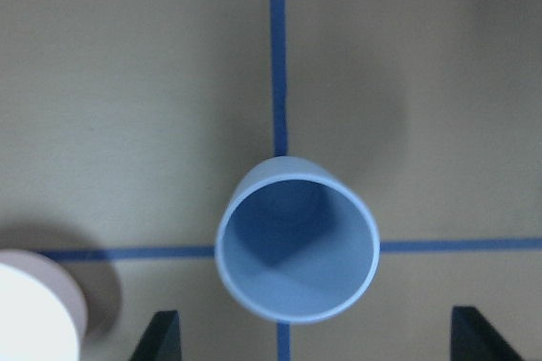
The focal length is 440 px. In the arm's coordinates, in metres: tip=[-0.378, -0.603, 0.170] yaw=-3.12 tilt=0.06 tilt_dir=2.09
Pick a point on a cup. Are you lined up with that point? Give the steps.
Cup: at (27, 304)
Where the gripper would land: (290, 205)
Gap right in the picture ≈ -0.193 m
Gap up in the picture ≈ -0.071 m
Picture right, in the arm's axes = (cos(yaw), sin(yaw)) = (cos(-3.12), sin(-3.12)) = (-1.000, -0.022)
Picture up, in the arm's axes = (-sin(yaw), cos(yaw)) = (0.022, -1.000)
Move = gap right · picture right + gap up · picture up = -0.193 · (-1.000, -0.022) + (-0.071) · (0.022, -1.000) = (0.191, 0.075) m
Goal = tip + move = (-0.378, -0.603) + (0.191, 0.075) = (-0.187, -0.528) m
Distance to move = √(0.191² + 0.075²) = 0.205 m
Lined up (within 0.02 m)? 0.205 ≥ 0.02, so no
